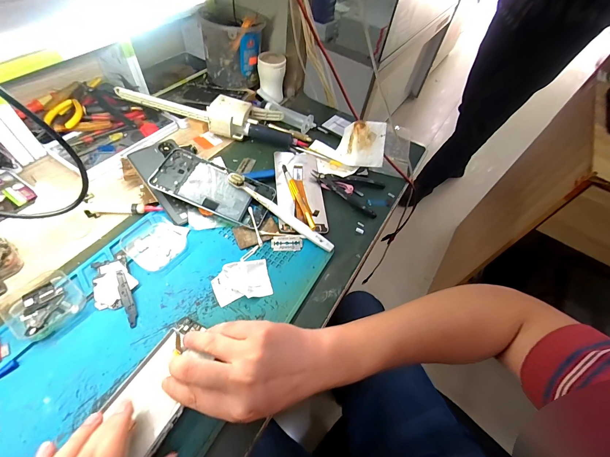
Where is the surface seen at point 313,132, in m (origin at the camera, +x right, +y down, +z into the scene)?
(0.017, -0.187, 0.559)

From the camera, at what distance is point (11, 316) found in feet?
0.98

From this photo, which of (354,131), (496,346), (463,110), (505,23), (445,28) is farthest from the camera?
(445,28)

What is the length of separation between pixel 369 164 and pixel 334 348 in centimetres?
31.8

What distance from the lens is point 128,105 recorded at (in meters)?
0.51

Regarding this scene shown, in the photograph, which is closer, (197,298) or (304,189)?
(197,298)

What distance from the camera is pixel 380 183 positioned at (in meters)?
0.49

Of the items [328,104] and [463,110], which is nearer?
[328,104]

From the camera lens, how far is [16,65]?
1.232 feet

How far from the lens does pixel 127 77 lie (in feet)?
1.69

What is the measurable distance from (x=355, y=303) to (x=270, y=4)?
651 mm

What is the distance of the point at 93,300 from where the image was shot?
323 mm

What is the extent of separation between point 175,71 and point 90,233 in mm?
442

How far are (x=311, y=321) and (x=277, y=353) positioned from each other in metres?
0.10

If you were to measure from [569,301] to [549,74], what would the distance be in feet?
3.13

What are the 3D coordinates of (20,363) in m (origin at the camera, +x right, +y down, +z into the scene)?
(-0.279, 0.133, 0.281)

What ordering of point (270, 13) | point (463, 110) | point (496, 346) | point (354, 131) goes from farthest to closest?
point (463, 110), point (270, 13), point (354, 131), point (496, 346)

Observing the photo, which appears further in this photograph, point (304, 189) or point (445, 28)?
point (445, 28)

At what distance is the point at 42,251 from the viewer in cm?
35.9

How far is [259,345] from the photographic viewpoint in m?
0.24

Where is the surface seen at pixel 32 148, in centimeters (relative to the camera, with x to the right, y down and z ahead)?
(-41.2, -12.1, 43.2)

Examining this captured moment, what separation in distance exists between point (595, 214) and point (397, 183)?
41.6cm

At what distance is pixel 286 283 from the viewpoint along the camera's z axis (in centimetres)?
36.3
